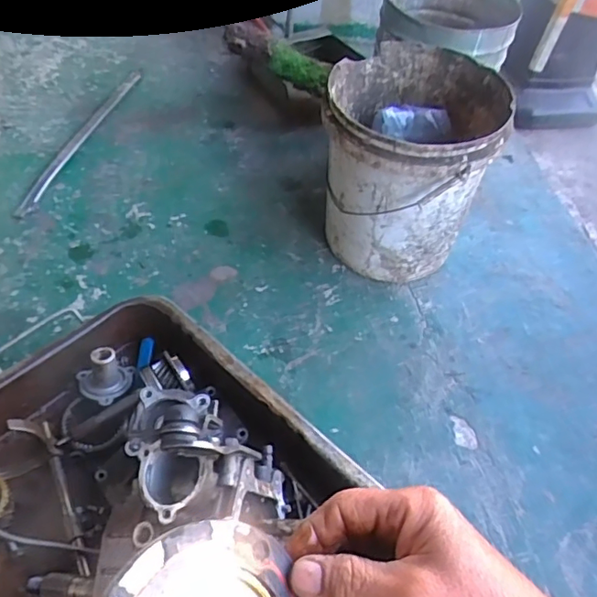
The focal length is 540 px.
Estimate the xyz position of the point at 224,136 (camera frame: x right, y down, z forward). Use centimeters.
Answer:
(-17.1, -37.5, 126.4)

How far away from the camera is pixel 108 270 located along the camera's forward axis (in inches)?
38.51

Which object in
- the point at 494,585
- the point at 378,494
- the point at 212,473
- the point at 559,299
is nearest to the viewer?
the point at 494,585

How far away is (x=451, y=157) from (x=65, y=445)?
0.666 metres

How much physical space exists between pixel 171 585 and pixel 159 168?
103.8cm

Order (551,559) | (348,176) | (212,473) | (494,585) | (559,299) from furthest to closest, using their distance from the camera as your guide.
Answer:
(559,299) → (348,176) → (551,559) → (212,473) → (494,585)

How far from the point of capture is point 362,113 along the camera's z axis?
38.79 inches

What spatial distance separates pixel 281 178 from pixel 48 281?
21.82 inches

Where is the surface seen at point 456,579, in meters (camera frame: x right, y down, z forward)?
(0.068, 0.121, 0.235)

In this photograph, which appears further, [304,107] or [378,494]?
[304,107]

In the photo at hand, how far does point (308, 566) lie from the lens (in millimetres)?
258

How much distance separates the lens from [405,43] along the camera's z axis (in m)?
0.909

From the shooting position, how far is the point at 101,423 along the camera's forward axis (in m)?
0.765

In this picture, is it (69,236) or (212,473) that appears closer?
(212,473)

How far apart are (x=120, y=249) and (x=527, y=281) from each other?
2.482 ft

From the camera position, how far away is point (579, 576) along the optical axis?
718 mm

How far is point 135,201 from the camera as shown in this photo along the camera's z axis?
3.567 feet

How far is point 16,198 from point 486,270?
913mm

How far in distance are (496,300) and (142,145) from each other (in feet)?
2.646

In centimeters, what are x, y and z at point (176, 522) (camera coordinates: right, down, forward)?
(-11.7, 21.3, 51.9)

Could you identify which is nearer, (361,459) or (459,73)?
(361,459)

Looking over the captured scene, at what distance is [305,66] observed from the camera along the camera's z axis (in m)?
1.199

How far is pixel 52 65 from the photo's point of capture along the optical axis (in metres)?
1.367
